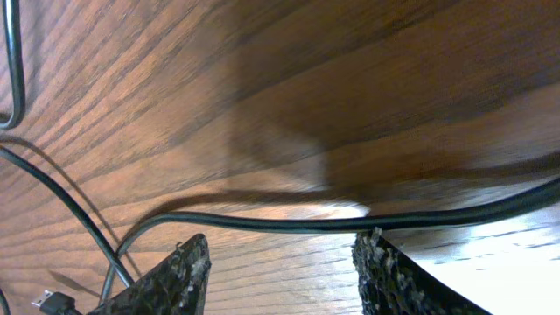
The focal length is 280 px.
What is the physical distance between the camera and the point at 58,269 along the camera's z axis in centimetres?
21.2

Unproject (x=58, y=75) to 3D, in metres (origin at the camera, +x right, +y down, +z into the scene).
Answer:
(-0.097, -0.036, 0.125)

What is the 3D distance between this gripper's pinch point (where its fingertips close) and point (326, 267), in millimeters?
23

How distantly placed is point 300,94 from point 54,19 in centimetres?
10.6

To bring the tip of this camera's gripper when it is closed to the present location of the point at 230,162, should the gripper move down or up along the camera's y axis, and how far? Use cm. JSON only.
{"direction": "up", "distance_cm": 3.3}

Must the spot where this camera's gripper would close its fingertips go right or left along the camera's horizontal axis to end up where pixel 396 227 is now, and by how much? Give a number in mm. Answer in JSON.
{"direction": "right", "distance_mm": 37}

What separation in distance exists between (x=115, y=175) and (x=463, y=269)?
14.7 cm

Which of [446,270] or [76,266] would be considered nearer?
[446,270]

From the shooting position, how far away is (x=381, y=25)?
69 mm

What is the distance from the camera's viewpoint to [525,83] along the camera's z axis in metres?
0.063

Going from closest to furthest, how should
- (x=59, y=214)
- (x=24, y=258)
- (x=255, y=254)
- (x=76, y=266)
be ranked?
(x=255, y=254), (x=59, y=214), (x=76, y=266), (x=24, y=258)

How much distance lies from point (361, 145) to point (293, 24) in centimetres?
3.9

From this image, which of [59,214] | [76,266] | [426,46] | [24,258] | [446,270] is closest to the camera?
[426,46]

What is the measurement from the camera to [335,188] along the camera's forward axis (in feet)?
0.302

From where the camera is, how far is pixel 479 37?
0.063 metres

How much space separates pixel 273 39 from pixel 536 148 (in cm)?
7.2

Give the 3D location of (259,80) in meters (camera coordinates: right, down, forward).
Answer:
(-0.006, -0.024, 0.088)

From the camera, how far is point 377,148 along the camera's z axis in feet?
0.268

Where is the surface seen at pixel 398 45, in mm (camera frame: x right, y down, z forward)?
(30, -27, 70)

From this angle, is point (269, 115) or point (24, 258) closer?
point (269, 115)

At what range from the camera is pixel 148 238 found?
14.7 centimetres

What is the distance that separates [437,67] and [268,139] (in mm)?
52

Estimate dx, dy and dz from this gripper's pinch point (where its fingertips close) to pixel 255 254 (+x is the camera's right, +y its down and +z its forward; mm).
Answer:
(-9, 6, 25)

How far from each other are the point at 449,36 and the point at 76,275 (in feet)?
0.840

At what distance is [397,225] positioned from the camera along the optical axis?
8.8 centimetres

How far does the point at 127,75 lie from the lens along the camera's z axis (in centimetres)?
10.9

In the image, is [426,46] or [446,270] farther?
[446,270]
